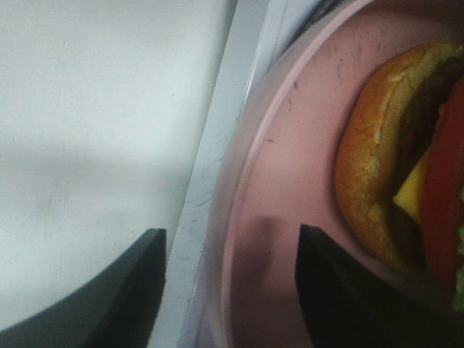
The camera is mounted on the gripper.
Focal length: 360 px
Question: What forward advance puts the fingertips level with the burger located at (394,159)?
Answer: 1.8 in from the fingertips.

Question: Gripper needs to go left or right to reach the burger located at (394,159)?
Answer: Right, I think.

